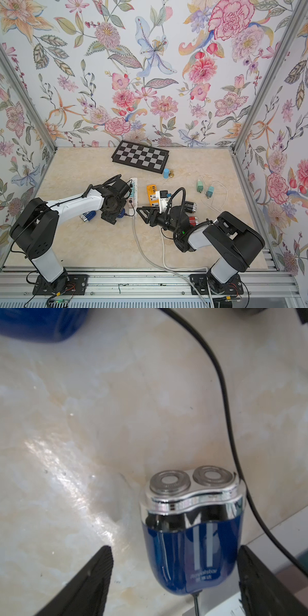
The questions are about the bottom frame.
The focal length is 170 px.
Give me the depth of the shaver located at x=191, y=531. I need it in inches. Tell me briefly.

Measured from the camera, the shaver located at x=191, y=531 is 3.1 inches away.

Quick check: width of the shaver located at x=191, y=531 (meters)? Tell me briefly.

The shaver located at x=191, y=531 has a width of 0.048 meters.

